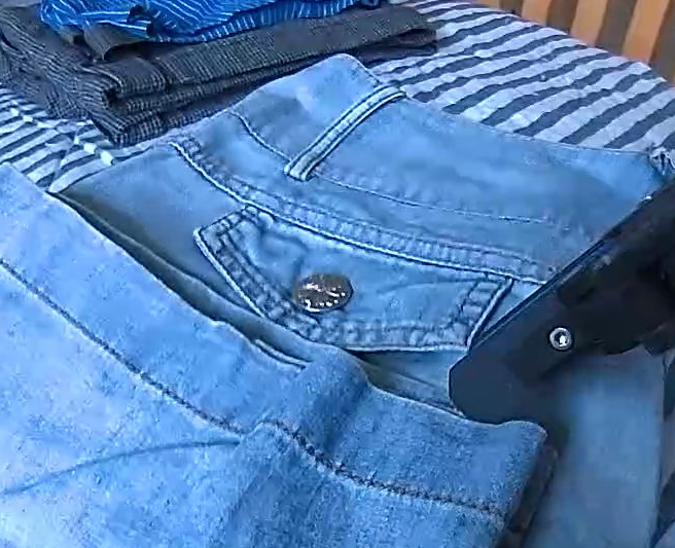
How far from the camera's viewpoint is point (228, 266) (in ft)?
0.696

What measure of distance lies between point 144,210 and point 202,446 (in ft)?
0.352

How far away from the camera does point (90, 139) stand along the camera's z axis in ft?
1.009

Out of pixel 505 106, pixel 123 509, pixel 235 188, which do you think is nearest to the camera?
pixel 123 509

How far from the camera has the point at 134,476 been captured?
14.5 centimetres

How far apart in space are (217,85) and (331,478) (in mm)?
243

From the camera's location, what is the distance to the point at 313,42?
359 mm

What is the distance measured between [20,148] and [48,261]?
155mm

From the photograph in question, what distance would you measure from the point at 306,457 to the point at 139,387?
0.056 meters

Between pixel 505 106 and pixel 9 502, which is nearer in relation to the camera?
pixel 9 502

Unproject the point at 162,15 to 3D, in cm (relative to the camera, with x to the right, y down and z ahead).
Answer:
(-10.5, -15.8, 34.6)

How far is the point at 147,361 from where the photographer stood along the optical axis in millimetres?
171

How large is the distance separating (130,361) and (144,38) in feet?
0.768

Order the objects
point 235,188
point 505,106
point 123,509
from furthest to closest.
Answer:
point 505,106, point 235,188, point 123,509

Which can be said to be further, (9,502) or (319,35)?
(319,35)

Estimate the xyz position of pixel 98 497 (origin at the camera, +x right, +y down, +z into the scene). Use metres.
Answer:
(-0.061, 0.051, 0.142)

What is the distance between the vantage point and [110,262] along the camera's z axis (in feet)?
0.625

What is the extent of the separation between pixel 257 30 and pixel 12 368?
0.851 feet

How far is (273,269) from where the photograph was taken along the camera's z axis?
0.697 ft

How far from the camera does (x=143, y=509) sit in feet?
0.451

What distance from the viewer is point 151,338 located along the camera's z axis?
0.175 meters

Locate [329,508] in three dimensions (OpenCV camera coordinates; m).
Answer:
(-0.002, 0.051, 0.132)
